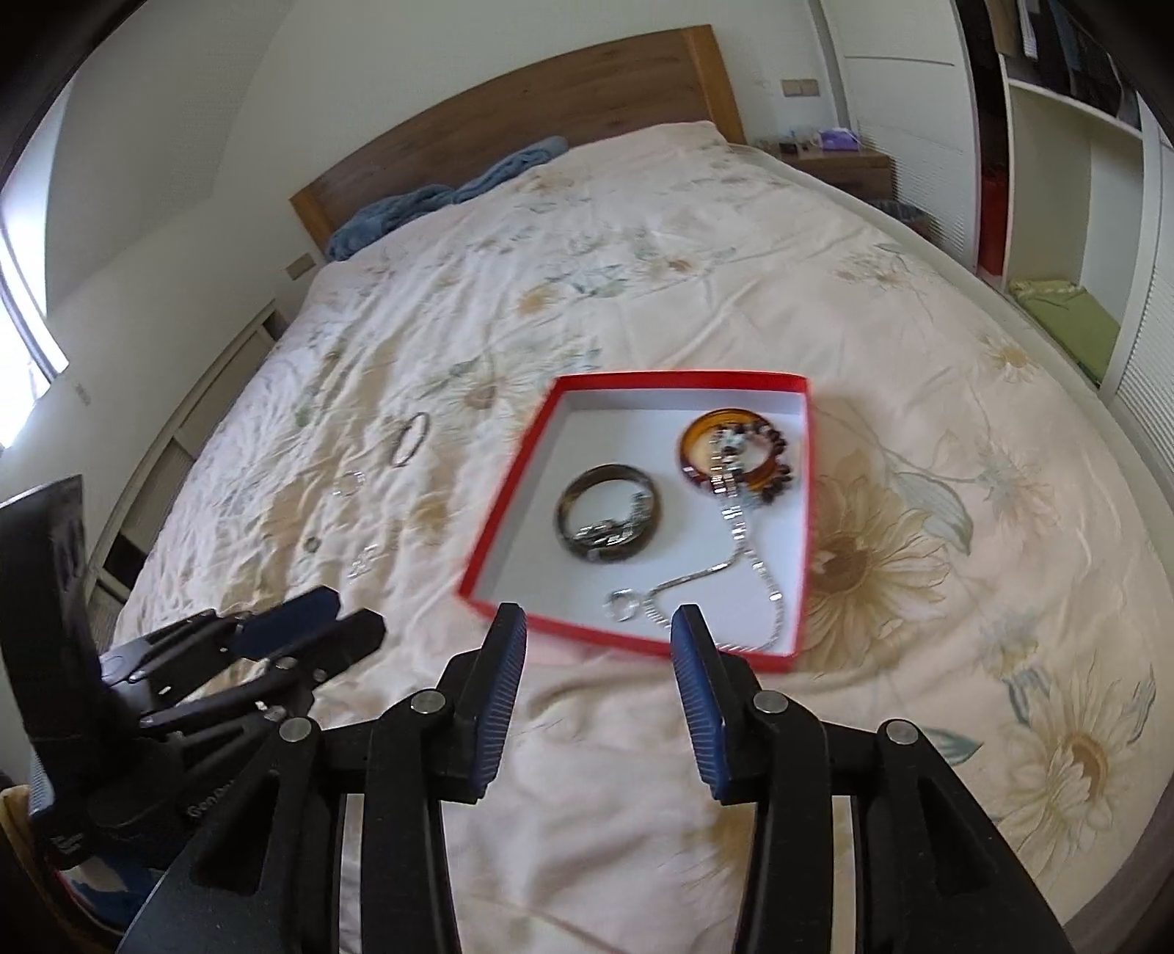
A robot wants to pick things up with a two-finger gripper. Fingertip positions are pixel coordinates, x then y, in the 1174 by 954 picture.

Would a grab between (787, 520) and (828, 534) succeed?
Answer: Yes

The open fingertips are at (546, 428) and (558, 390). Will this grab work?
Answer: No

